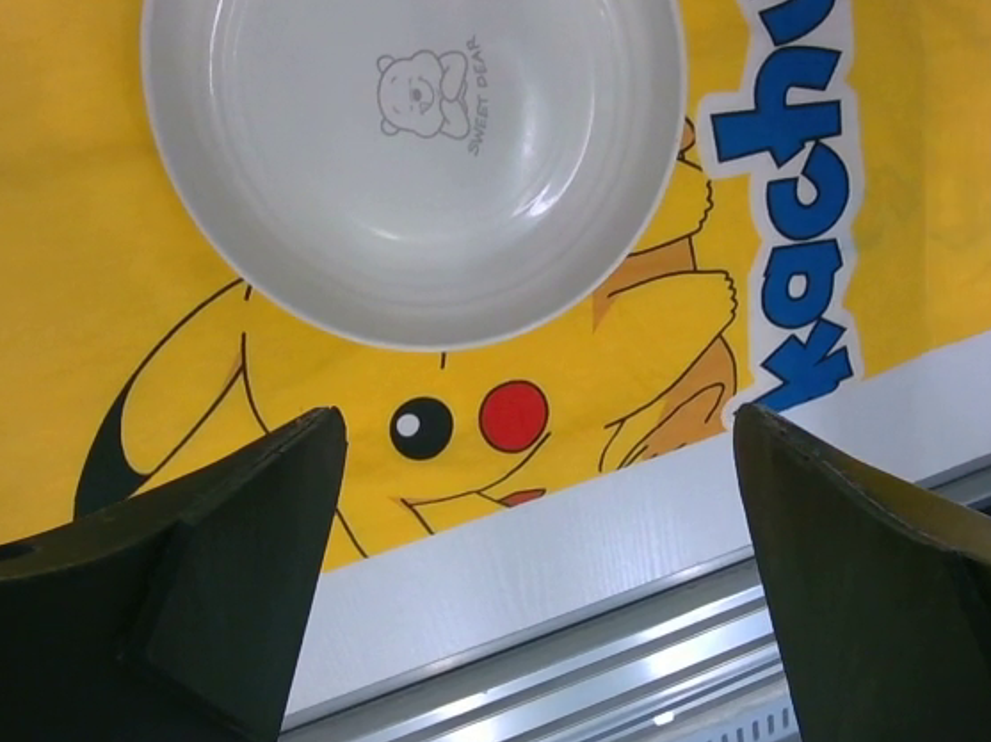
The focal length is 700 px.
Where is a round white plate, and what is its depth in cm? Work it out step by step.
Position in the image: (418, 104)
Edge pixels: (153, 127), (680, 127)
Size in the image = 680 - 153 = 527 px
True size ~ 19.7 cm
Depth = focal length * true size / size in the image = 700 * 19.7 / 527 = 26.2 cm
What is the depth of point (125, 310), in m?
0.269
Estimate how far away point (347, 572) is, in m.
0.333
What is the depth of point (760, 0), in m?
0.305
